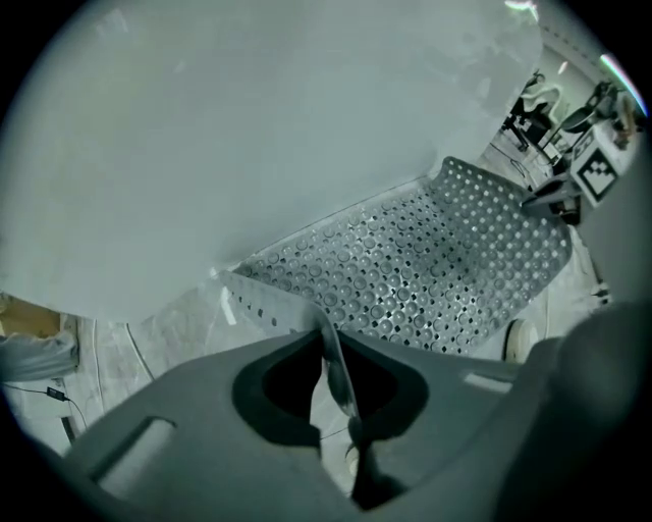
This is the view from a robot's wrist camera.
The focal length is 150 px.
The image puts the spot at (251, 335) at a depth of 23.4 cm.
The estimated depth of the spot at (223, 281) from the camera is 26.7 cm.
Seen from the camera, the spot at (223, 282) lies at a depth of 26.6 cm.
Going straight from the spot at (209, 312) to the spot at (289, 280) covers 18.3 cm.
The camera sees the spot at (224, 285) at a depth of 26.5 cm.
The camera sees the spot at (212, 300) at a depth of 25.6 cm.
